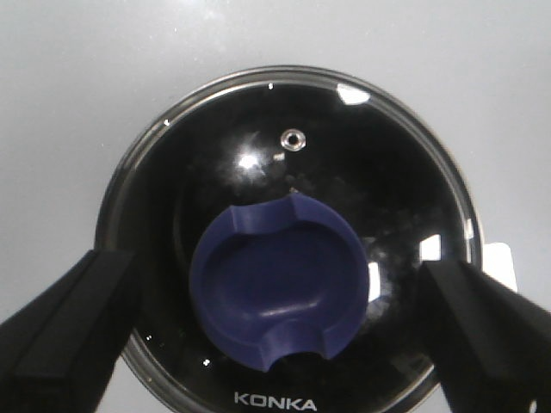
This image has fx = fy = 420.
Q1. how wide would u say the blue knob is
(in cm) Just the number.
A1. 6.1

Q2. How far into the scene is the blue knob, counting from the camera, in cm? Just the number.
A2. 14.8

